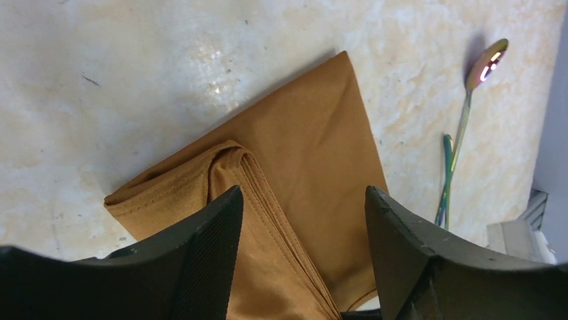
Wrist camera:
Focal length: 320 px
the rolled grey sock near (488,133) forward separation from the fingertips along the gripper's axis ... not in view
